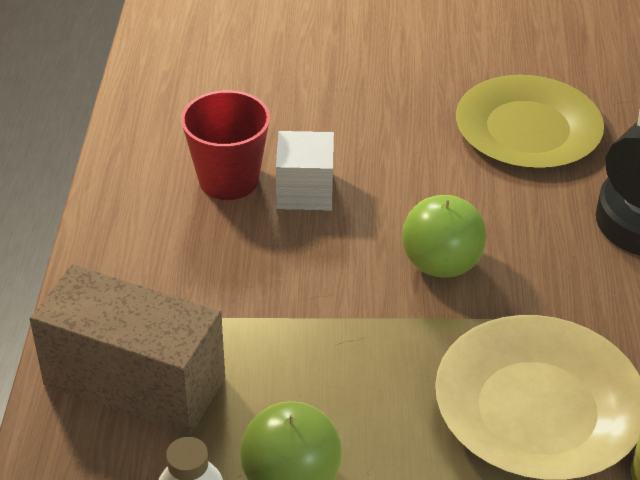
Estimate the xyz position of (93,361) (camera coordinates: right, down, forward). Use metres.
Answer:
(-0.192, 0.103, 1.108)

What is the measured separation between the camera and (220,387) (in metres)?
1.165

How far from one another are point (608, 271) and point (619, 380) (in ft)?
0.506

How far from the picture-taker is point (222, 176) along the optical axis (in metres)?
1.314

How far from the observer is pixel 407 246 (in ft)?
4.071

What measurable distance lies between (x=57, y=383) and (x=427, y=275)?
36.8 cm

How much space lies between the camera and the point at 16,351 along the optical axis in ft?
7.260

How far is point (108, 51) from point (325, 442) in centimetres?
193.7

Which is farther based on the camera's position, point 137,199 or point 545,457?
point 137,199

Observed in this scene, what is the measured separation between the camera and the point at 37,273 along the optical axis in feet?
7.697

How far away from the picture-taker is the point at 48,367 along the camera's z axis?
1.142 m

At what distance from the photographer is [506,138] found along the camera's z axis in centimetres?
141.4

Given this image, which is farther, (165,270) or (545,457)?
(165,270)

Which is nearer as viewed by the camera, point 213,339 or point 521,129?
point 213,339

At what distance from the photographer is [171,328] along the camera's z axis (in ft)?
3.593

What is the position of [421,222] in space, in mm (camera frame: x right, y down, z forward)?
(95, -16, 1226)

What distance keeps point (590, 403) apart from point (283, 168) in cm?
37.8
